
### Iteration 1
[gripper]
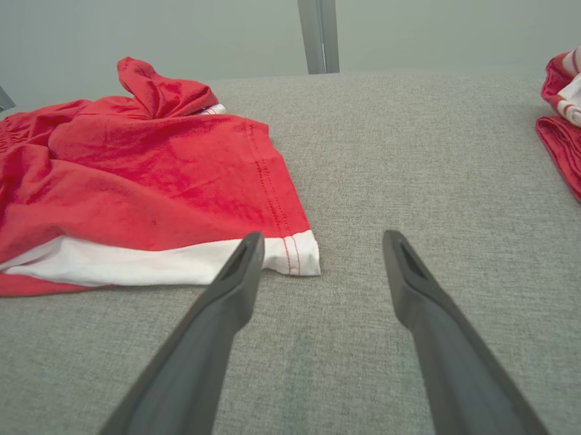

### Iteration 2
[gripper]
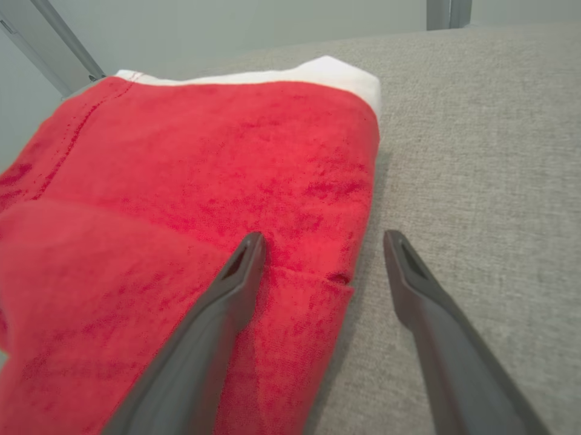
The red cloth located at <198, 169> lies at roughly 13.5 centimeters from the camera.
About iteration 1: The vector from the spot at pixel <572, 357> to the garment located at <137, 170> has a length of 27.2 centimeters.
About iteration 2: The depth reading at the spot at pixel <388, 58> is 20.2 centimeters.
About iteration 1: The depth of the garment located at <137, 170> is 22.7 centimeters.
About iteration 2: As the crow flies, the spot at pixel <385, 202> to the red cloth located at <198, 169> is 8.3 centimeters.
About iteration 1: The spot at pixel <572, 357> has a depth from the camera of 11.1 centimeters.
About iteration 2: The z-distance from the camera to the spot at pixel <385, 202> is 12.8 centimeters.
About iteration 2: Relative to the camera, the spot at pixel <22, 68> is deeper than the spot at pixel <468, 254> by 62.0 centimeters.
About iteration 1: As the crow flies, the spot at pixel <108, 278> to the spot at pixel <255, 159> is 11.0 centimeters.
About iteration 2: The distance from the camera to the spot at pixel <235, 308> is 8.4 centimeters.
